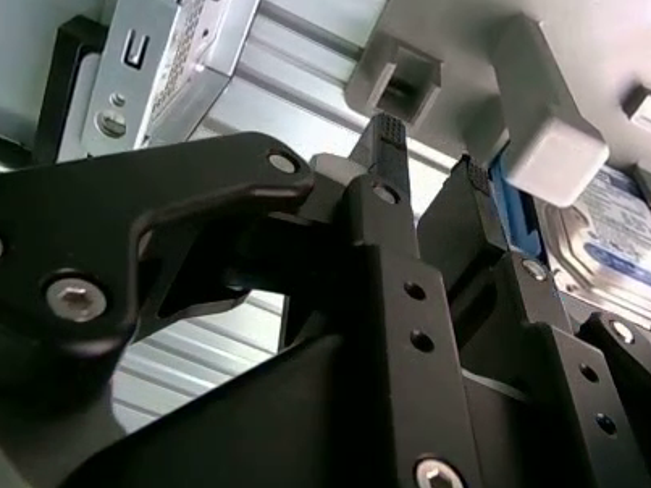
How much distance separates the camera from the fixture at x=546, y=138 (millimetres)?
212
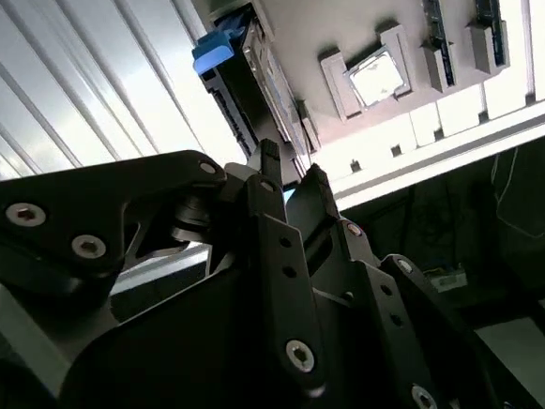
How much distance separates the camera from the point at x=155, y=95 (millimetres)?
313
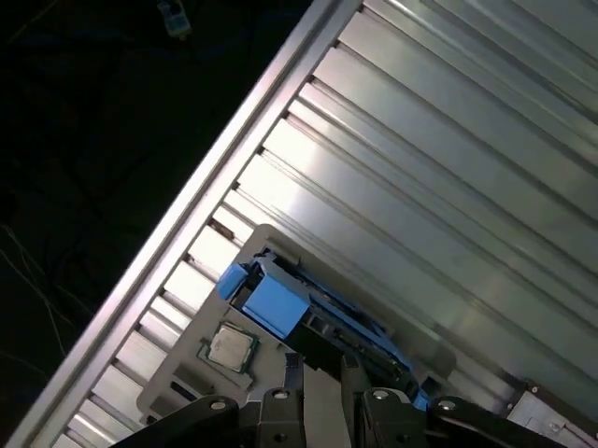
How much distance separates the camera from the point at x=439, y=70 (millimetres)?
332
